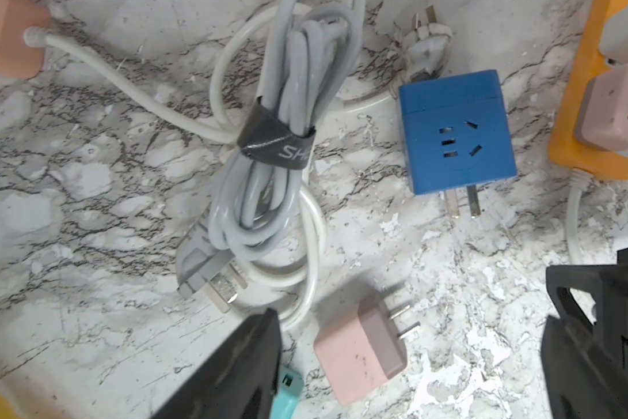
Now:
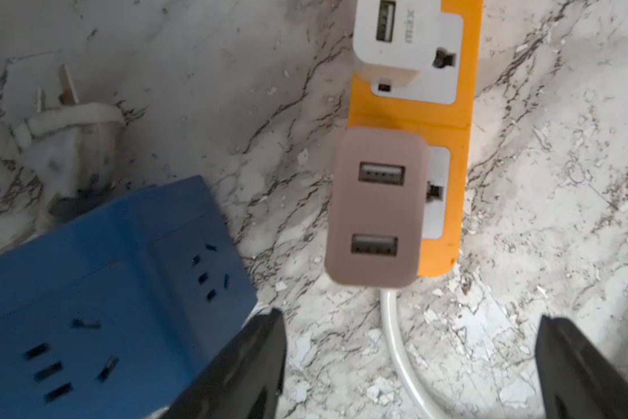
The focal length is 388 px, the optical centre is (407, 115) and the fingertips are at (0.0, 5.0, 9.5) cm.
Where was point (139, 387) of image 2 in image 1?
[489, 163]
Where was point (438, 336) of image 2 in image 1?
[595, 237]
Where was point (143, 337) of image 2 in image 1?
[496, 139]
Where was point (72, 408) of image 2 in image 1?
[455, 163]
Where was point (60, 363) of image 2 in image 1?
[454, 140]
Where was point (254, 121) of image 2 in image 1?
[510, 68]
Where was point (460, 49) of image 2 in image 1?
out of view
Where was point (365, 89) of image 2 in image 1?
[599, 60]
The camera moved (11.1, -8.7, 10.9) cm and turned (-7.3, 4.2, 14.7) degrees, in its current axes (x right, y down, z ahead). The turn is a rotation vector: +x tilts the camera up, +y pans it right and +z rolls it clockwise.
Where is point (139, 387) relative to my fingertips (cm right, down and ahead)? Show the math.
Match in image 1: (489, 163)
Lens distortion: small
With the camera's turn undone = (489, 163) rotated by (7.3, -4.2, -14.7) degrees = (463, 95)
Parallax in x = 463 - 139 = 324 px
Pixels from centre = 463 - 407 = 56 px
Depth = (focal length * move right - pixels from centre * move ahead) / parallax = (388 * 11.1 - 56 * 10.9) / 324 = (4306.8 - 610.4) / 324 = 3696.4 / 324 = 11.4 cm
Right of the camera: about -7.9 cm
Down from the camera: about 7.5 cm
From the fingertips = (right, down, depth) - fingertips = (-7.9, 7.5, 11.4) - (0.0, 5.0, 9.5) = (-7.9, 2.5, 1.9) cm
Between the fingers? no
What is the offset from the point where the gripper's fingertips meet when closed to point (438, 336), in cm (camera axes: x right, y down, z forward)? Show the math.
Match in image 1: (595, 237)
Lens distortion: small
With the camera's turn undone = (595, 237) rotated by (7.3, -4.2, -14.7) degrees = (574, 137)
Parallax in y = 137 - 336 = -199 px
Pixels from centre = 137 - 115 = 22 px
Depth = (focal length * move down - pixels from centre * move ahead) / parallax = (388 * (-8.7) - 22 * 10.9) / (-199) = (-3375.6 - 239.8) / (-199) = -3615.4 / (-199) = 18.2 cm
Right of the camera: about 1.4 cm
Down from the camera: about 9.7 cm
From the fingertips = (right, down, depth) - fingertips = (1.4, 9.7, 18.2) - (0.0, 5.0, 9.5) = (1.4, 4.7, 8.7) cm
Between the fingers? no
